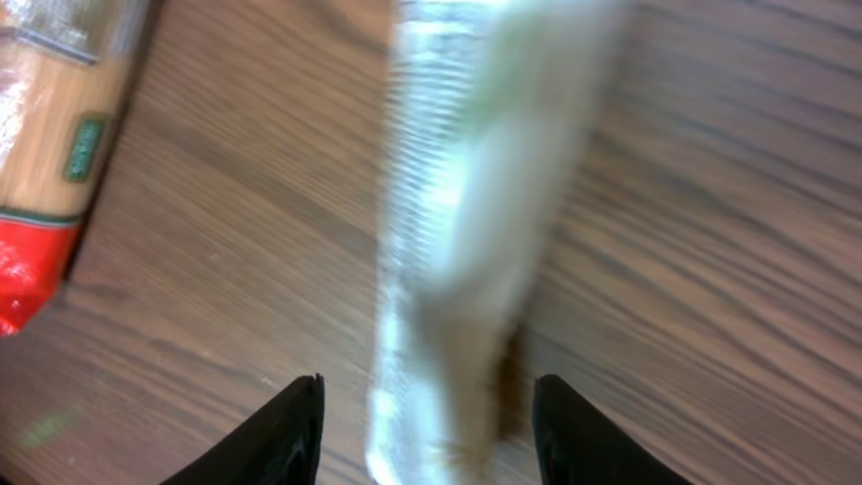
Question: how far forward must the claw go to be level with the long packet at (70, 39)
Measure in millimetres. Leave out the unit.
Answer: 91

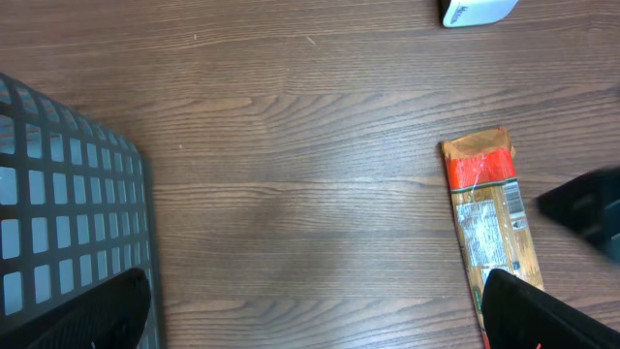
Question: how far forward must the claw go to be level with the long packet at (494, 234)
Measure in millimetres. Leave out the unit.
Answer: 258

